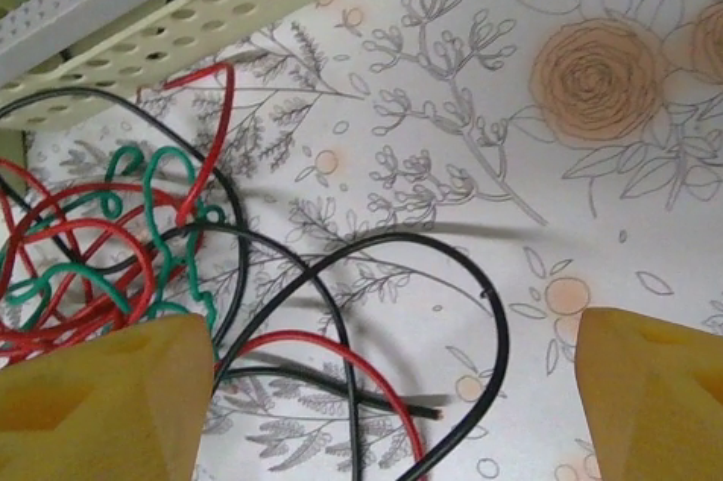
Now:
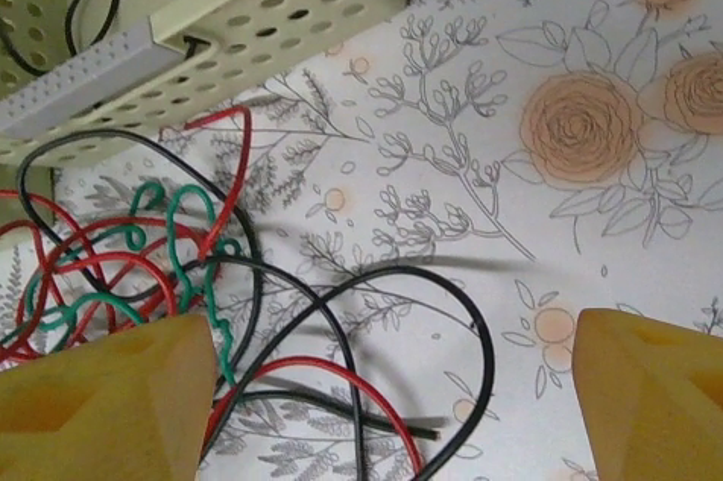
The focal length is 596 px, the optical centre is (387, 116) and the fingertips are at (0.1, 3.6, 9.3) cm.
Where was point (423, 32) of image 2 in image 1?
out of view
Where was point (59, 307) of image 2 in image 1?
[32, 279]
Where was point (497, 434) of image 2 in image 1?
[504, 413]
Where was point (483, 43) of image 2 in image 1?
out of view
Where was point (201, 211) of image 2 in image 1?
[182, 176]
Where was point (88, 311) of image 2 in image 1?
[63, 284]
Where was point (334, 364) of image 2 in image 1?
[327, 339]
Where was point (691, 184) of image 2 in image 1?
[722, 140]
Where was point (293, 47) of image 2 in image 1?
out of view
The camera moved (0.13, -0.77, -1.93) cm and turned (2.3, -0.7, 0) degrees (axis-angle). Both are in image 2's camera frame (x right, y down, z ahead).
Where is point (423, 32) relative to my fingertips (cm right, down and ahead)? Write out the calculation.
Same point in image 1: out of view, so can't triangulate
Estimated depth ≈ 23.3 cm
Right of the camera = (x - centre x) × depth / focal length = (423 - 387) × 23.3 / 596 = 1.4 cm
Down from the camera = (y - centre y) × depth / focal length = (32 - 116) × 23.3 / 596 = -3.3 cm
Offset = (right, down, depth) - fingertips = (1.4, -3.3, 23.3) - (0.1, 3.6, 9.3) = (1.3, -6.9, 14.0) cm
Between the fingers? no
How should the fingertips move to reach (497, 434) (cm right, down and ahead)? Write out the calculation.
Same point in image 1: (504, 413)
Lens distortion: small
Corrected for the turn = (504, 413) rotated by (-2.3, 0.7, 0) degrees = (514, 444)
Parallax in x = 514 - 497 = 17 px
Pixels from centre = 514 - 387 = 127 px
Depth = (focal length × move right - pixels from centre × move ahead) / parallax = (596 × 0.13 - 127 × (-1.93)) / 17 = (77.48 - (-245.11)) / 17 = 322.59 / 17 = 19.0 cm
Right of the camera = (x - centre x) × depth / focal length = (497 - 387) × 19.0 / 596 = 3.5 cm
Down from the camera = (y - centre y) × depth / focal length = (434 - 116) × 19.0 / 596 = 10.1 cm
Offset = (right, down, depth) - fingertips = (3.5, 10.1, 19.0) - (0.1, 3.6, 9.3) = (3.4, 6.5, 9.7) cm
Between the fingers? no
